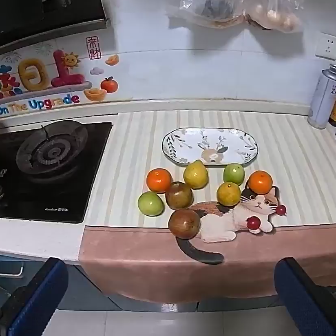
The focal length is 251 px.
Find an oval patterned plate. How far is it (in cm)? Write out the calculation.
Pixel: (245, 142)
Edges: (161, 147), (258, 147)
Span in the image = 258 - 161 = 97 px
True span: about 28.2 cm
Distance = focal length * true span / span in the image = 251 * 28.2 / 97 = 73.0 cm
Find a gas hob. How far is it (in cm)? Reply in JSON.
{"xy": [26, 174], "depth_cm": 63.9}
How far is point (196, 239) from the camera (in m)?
0.551
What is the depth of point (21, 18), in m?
0.404
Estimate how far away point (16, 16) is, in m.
0.399
